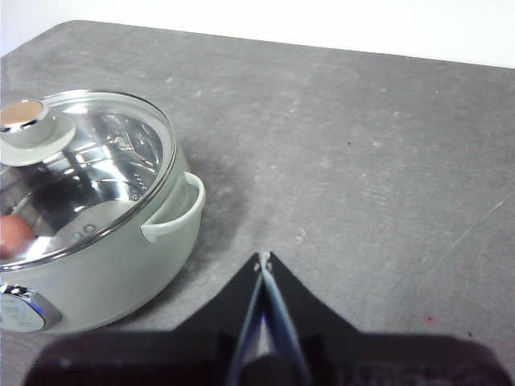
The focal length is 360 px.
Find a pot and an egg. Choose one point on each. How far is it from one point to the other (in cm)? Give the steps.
Pot: at (104, 241), depth: about 28.9 cm
Egg: at (12, 235), depth: about 36.4 cm
Difference across the image: about 12.5 cm
Depth difference = 36.4 - 28.9 = 7.5 cm
Total distance = sqrt(difference across the image^2 + depth difference^2) = sqrt(12.5^2 + 7.5^2) = 14.6 cm
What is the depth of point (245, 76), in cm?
69.0
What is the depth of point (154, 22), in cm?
86.3
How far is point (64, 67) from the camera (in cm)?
75.9
